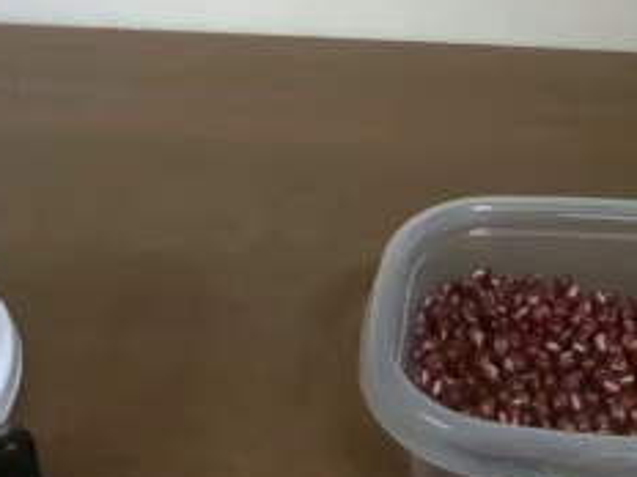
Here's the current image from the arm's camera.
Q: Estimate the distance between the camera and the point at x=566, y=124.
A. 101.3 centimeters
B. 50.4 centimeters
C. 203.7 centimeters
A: B.
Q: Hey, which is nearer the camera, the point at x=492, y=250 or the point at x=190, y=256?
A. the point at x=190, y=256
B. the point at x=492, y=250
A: B.
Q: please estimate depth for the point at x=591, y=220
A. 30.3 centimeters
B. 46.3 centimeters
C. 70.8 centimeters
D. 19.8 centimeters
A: A.
